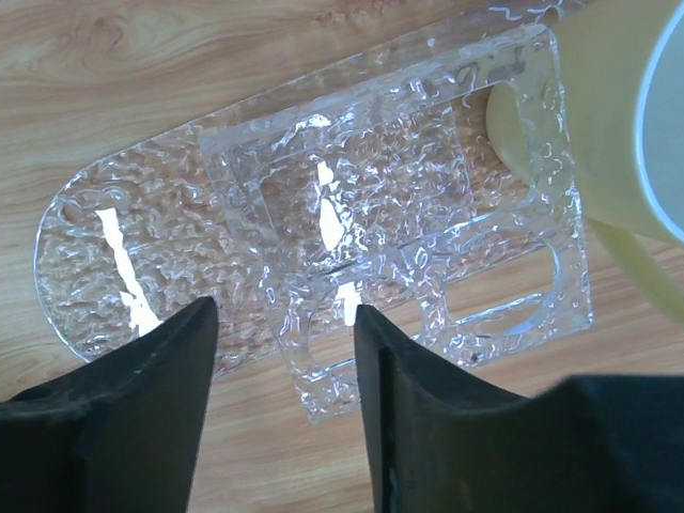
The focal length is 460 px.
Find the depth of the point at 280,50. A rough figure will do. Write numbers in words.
nineteen centimetres
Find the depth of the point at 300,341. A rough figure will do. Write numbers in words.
fourteen centimetres
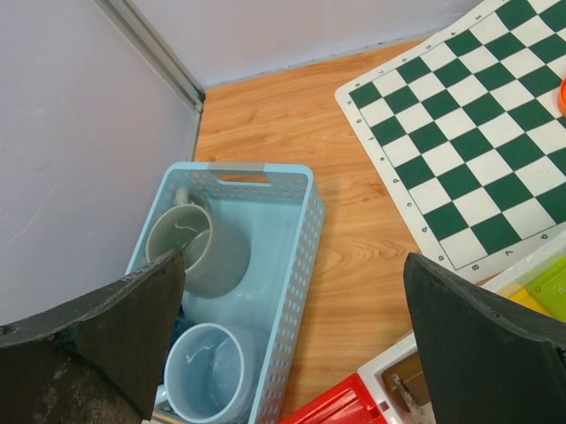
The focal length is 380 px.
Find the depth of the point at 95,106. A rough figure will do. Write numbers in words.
fifty-one centimetres
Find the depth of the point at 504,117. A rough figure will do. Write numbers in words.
forty-five centimetres
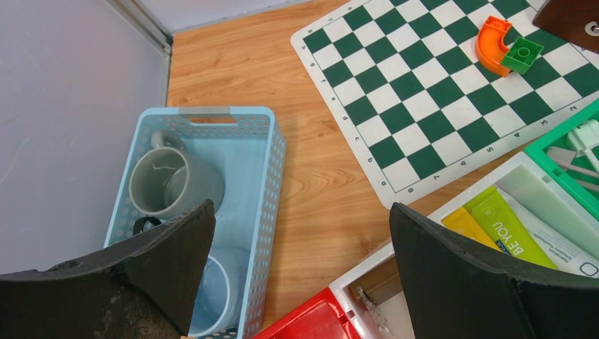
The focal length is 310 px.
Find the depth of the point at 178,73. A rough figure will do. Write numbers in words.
fifty-six centimetres
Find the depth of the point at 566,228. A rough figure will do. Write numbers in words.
thirty centimetres
